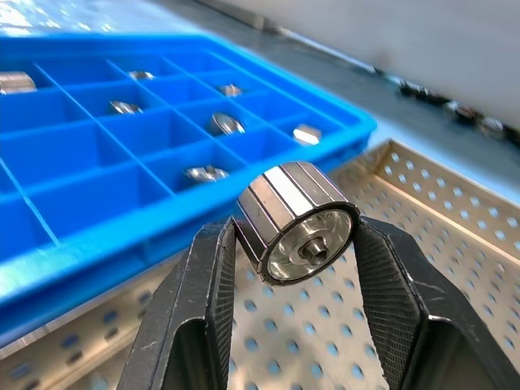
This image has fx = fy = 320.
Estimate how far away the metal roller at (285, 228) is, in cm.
9.1
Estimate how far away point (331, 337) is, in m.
0.16
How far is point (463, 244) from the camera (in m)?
0.25
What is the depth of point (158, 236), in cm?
12.6
